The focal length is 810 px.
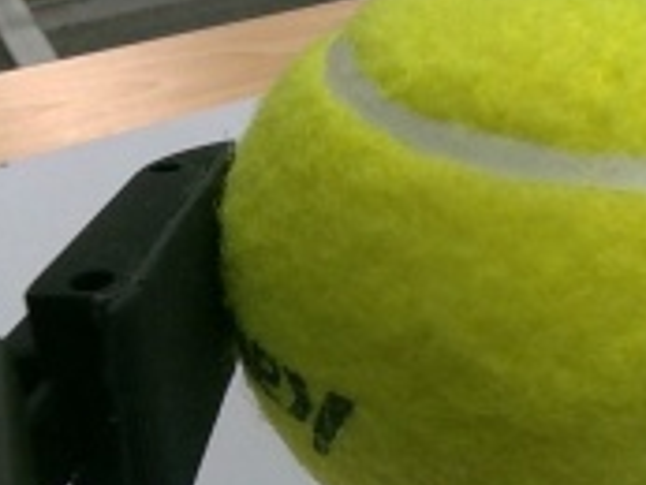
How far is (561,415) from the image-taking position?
0.071 metres

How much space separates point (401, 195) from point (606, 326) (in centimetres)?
2.2

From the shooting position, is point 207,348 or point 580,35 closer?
point 580,35

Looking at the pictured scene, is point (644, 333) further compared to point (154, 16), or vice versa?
point (154, 16)

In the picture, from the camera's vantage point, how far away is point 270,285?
8.7 cm

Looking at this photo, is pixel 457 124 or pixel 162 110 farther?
pixel 162 110

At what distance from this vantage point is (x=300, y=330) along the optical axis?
84mm

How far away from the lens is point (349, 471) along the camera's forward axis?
3.45 inches

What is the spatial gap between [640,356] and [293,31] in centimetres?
46.7

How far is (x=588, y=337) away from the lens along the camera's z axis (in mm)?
69

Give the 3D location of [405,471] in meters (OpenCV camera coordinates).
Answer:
(0.008, 0.023, 0.082)

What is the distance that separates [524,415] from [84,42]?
1.793 meters

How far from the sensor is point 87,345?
0.260ft

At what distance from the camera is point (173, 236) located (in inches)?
3.52

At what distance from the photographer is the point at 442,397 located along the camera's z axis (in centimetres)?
7.5

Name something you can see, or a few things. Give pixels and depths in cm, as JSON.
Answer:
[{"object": "tennis ball", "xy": [532, 259], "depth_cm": 7.0}]

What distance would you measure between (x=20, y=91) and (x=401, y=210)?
1.386ft

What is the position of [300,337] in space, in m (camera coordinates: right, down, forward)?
(-0.002, 0.010, 0.085)
